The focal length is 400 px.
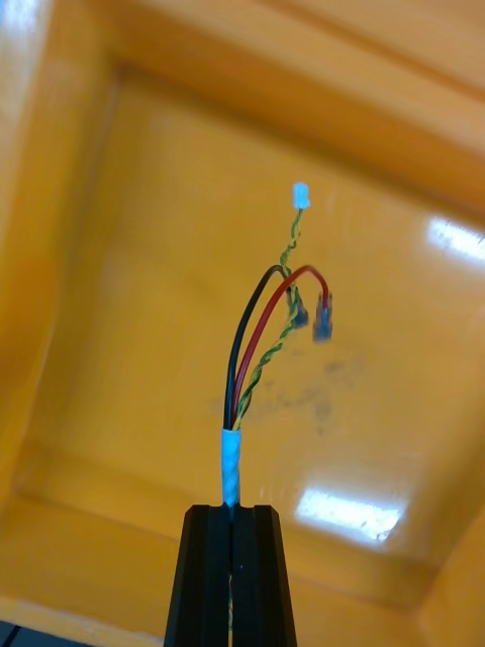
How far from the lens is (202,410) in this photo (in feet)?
0.797

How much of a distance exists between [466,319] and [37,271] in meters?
0.232

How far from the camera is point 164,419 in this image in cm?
24.4

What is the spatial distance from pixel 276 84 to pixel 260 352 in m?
0.135

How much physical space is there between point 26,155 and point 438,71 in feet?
0.488

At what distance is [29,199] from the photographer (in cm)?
15.7

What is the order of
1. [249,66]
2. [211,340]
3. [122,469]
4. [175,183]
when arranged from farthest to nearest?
[122,469] → [211,340] → [175,183] → [249,66]

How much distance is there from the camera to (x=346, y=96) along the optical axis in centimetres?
14.1

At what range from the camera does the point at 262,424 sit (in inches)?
9.67

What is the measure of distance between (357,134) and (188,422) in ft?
0.589

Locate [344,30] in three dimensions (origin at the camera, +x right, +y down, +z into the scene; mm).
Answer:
(37, -98, 132)

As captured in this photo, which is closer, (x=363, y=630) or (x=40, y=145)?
(x=40, y=145)

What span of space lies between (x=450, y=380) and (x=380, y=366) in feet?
0.146

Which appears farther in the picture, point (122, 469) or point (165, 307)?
point (122, 469)

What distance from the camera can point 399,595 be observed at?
28.7cm

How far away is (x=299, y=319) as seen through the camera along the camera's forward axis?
0.744ft

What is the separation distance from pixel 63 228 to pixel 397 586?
325mm

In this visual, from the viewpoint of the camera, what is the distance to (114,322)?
22.7 cm

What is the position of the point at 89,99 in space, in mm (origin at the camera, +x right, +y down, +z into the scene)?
(-65, -101, 178)

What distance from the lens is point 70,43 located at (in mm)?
146

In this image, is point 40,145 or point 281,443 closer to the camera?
point 40,145

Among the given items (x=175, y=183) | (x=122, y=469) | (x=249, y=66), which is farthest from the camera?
(x=122, y=469)

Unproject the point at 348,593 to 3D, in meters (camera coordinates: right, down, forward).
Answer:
(0.083, 0.196, 0.285)
